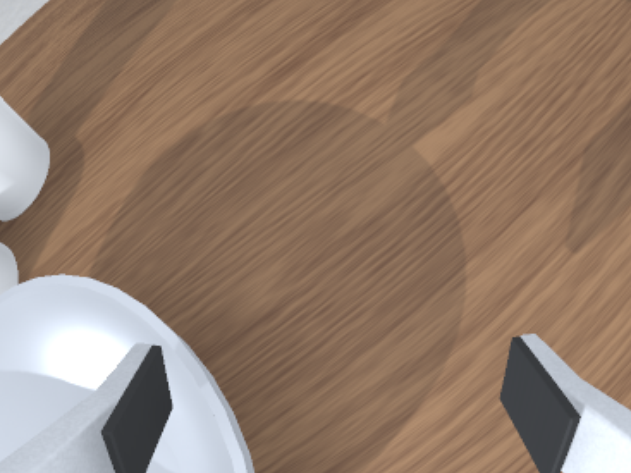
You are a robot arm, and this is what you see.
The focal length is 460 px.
Question: Of pixel (382, 26) and pixel (396, 344), which sits deeper in the scene?
Answer: pixel (382, 26)

Question: For this image, determine the depth of pixel (483, 468). Give it in cm.
Answer: 11.8

Question: Let me know the depth of pixel (523, 76). Give it in cm.
Answer: 15.7

